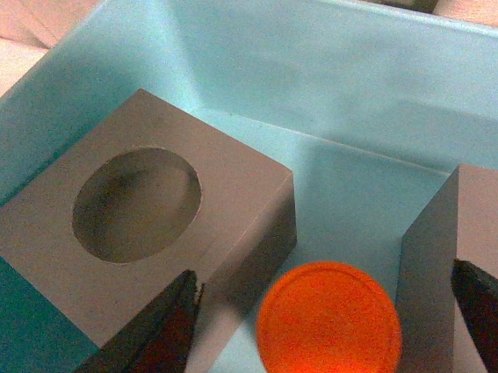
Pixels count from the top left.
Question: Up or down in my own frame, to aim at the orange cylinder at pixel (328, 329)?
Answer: down

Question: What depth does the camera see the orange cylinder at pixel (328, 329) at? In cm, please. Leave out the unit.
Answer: 11.8

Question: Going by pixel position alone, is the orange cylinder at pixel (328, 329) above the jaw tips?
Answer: no

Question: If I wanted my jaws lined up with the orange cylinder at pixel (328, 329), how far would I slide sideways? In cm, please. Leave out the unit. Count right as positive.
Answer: 0.8

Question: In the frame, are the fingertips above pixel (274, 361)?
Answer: yes

